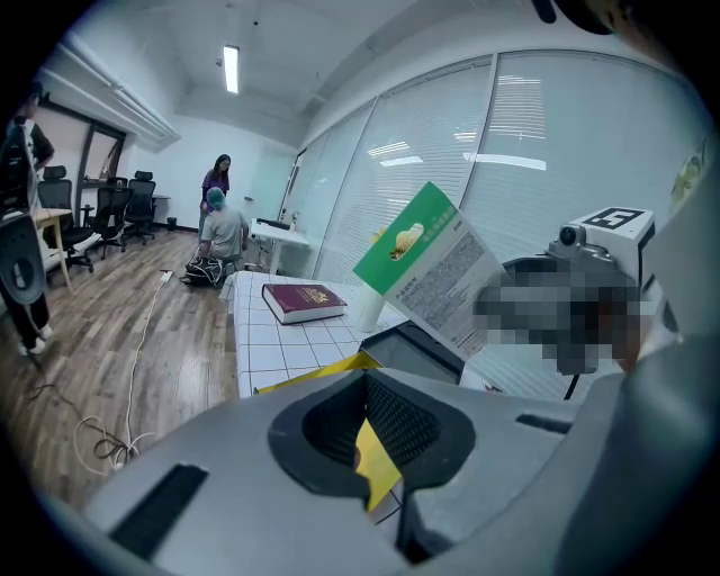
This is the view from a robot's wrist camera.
**Looking at this photo, what's the depth of the point at column 303, row 164? Answer in feet. Round it.**
9

**I need to know: is the point at column 333, row 430 over 0.5 ft from the camera? Reply YES or NO.**
NO

**The point at column 325, row 212 is how far from the camera? Answer in feet. Round it.**
5

**From this vantage point, how far off is the point at column 321, row 138? Answer in feet. Round it.**
7

**In three-dimensional space, how far apart are the point at column 493, row 374 and the point at column 333, row 430? Answer in feet. Round it.**
2

**I need the depth offset of the point at column 327, row 207 relative to the point at column 493, row 374, please. Answer in feet. Round it.**
3

